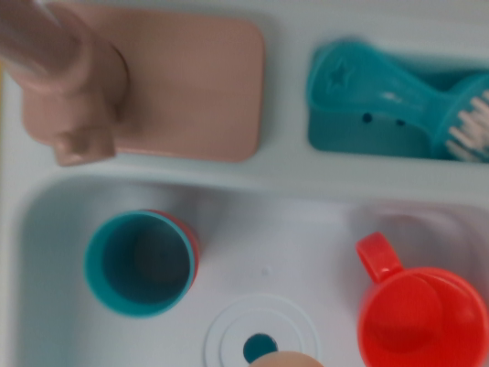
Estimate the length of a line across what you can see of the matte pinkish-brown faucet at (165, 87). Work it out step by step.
Real span ~ 8.1 cm
Edges: (15, 81), (262, 91)
Span in the image = sqrt((262 - 15)**2 + (91 - 81)**2) = 247 px
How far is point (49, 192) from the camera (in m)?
0.222
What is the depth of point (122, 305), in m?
0.221
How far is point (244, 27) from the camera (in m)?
0.198
